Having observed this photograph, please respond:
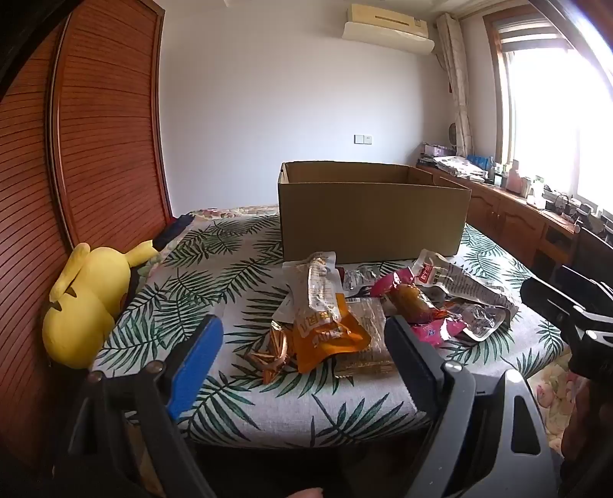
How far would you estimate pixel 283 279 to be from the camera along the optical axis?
317 mm

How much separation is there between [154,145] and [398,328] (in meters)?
1.352

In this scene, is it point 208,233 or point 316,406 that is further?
point 208,233

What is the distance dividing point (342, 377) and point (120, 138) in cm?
112.3

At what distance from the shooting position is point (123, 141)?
69.9 cm

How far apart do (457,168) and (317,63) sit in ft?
4.937

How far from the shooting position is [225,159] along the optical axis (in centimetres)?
196.7

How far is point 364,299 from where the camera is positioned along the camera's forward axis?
9.57 inches

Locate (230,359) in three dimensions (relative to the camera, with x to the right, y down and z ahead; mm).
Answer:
(-70, 99, 199)

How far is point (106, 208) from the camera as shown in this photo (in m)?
0.651

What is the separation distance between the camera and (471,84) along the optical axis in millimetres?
1318

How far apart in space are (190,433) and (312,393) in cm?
10.7

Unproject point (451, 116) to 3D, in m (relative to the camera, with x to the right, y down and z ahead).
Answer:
(1.572, -1.482, 1.840)

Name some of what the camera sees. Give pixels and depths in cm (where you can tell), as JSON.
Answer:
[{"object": "crumpled bag", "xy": [460, 284], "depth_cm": 25.5}, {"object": "wardrobe", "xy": [77, 153]}, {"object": "bed", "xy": [238, 276], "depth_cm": 32.3}, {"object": "plush toy", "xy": [86, 303]}, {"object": "flat packet", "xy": [375, 319], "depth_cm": 21.6}, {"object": "cardboard box", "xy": [374, 209], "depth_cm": 30.6}]

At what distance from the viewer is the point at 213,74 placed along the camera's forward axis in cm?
155.0

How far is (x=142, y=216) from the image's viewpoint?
922 millimetres

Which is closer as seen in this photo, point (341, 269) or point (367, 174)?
point (341, 269)

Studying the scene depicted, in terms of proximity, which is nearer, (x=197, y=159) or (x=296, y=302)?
(x=296, y=302)
